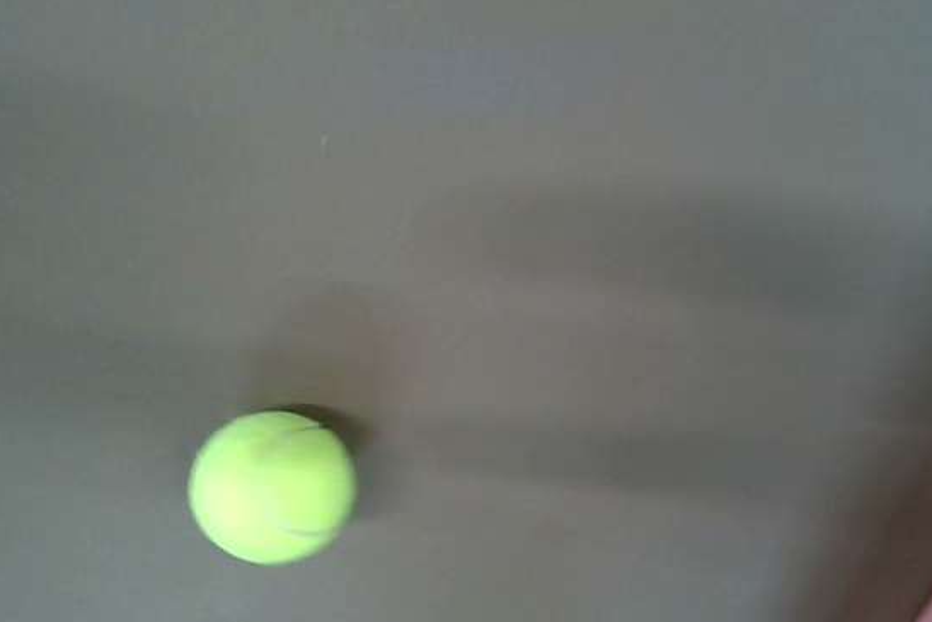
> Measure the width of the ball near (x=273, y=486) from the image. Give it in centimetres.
Approx. 7.0 cm
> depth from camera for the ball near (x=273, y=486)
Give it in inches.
Approx. 10.6 in
